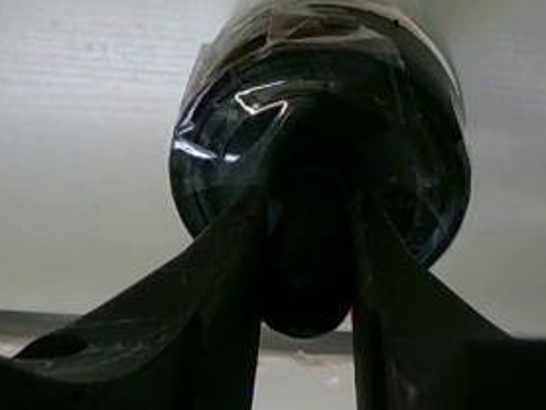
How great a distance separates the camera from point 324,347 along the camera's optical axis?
32.8cm

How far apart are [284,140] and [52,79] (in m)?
0.158

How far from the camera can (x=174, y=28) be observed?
264 mm

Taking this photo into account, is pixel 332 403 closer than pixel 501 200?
No

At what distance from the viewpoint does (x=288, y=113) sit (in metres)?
0.149

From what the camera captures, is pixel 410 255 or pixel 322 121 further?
pixel 322 121

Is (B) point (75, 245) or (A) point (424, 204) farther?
(B) point (75, 245)

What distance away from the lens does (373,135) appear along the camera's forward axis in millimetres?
148

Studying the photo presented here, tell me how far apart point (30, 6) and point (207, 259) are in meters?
0.192

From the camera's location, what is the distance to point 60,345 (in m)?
0.078

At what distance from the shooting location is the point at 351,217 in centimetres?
12.7

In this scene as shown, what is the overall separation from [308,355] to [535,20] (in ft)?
0.543

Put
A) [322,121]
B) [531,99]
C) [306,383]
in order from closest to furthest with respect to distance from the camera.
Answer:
[322,121] → [531,99] → [306,383]

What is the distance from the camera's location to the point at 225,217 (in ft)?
0.412

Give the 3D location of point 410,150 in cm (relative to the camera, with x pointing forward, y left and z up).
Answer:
(14.9, -2.7, 1.1)

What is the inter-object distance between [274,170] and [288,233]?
2.0 cm

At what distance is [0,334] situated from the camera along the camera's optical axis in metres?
0.349

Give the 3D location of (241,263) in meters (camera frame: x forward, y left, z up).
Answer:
(0.108, 0.004, -0.008)

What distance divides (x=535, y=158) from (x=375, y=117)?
0.145m

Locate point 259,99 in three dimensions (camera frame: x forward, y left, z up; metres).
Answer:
(0.150, 0.003, 0.021)

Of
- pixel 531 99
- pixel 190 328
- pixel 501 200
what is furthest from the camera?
pixel 501 200

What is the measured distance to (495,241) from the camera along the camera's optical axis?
0.293 meters
